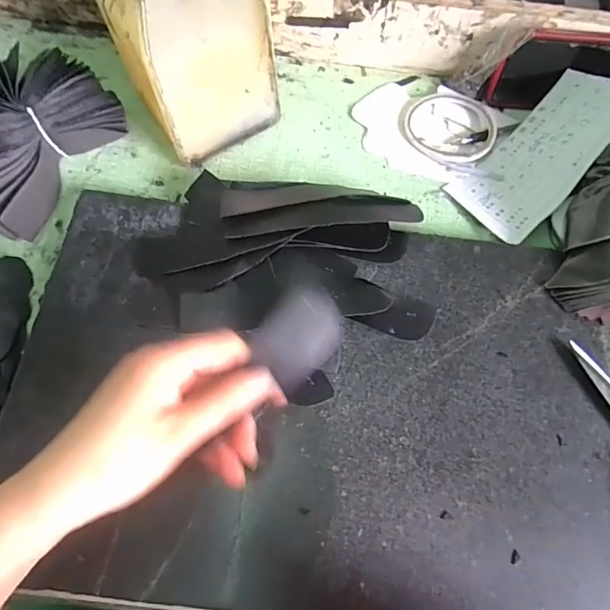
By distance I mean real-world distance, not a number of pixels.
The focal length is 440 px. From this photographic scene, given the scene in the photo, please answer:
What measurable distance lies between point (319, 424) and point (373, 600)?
12.0 centimetres

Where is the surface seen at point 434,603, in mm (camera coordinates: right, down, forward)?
(88, 202, 302)

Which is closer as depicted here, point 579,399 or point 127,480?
point 127,480

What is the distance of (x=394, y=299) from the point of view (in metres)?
0.367

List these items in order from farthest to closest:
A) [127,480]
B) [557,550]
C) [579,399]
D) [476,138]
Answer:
[476,138], [579,399], [557,550], [127,480]

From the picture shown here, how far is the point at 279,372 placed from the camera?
0.270m

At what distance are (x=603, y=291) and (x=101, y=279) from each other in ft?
1.357

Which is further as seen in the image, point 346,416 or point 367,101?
point 367,101

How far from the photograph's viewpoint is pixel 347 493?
0.324m

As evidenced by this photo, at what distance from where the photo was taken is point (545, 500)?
32.1 cm

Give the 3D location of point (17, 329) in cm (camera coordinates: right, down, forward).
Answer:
(-23.2, 1.9, 37.3)

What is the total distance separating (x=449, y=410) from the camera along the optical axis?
0.342m

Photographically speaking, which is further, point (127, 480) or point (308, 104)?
point (308, 104)

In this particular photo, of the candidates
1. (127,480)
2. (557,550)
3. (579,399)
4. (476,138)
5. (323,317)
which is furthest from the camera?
(476,138)

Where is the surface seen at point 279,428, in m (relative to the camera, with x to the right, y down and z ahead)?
(-0.018, 0.092, 0.337)

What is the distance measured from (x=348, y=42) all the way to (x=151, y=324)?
0.356 m

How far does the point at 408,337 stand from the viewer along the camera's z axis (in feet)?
1.181

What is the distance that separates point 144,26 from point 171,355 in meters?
0.227

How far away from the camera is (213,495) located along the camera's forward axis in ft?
1.055

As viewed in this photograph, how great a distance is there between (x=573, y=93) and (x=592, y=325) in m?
0.228

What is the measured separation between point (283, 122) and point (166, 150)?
122 mm

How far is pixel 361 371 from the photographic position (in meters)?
0.351

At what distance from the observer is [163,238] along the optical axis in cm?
38.4
